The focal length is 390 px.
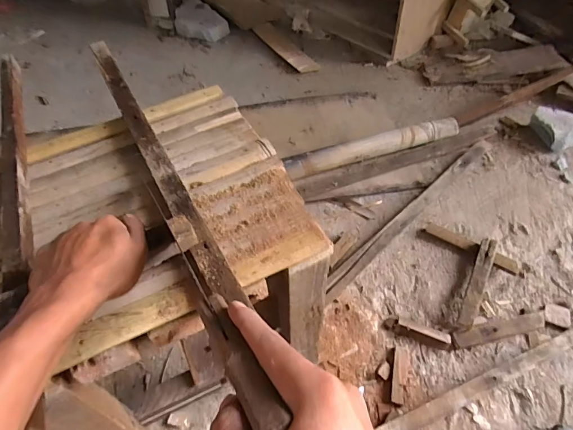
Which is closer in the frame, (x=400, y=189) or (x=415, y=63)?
(x=400, y=189)

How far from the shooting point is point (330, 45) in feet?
5.076

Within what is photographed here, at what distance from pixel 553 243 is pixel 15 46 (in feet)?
7.156

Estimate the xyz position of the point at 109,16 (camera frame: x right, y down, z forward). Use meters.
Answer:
(-0.863, -0.967, 1.894)

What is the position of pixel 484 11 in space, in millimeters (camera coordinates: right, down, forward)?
(694, -712, 1359)

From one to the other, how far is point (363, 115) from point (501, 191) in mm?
467

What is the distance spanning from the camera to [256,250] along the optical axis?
44.9 centimetres

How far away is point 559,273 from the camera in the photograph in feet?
2.938

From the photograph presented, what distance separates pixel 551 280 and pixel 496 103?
1.976 feet

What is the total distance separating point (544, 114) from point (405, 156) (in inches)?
15.60

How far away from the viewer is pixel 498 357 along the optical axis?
2.577 feet

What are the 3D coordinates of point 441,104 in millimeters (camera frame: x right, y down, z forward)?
(502, -357, 1261)

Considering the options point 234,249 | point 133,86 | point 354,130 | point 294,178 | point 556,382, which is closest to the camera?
point 234,249

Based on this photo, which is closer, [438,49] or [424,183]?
[424,183]

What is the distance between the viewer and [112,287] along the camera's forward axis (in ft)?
1.122

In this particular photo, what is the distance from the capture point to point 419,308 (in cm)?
84.3

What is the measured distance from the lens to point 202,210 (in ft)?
1.603

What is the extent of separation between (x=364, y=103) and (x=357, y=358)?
2.739 feet

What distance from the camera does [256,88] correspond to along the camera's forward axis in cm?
139.4

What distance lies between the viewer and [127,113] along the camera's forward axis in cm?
58.3

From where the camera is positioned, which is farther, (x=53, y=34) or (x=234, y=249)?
(x=53, y=34)

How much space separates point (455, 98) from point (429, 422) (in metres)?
0.998

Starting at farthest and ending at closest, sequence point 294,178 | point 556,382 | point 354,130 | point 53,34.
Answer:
point 53,34, point 354,130, point 294,178, point 556,382
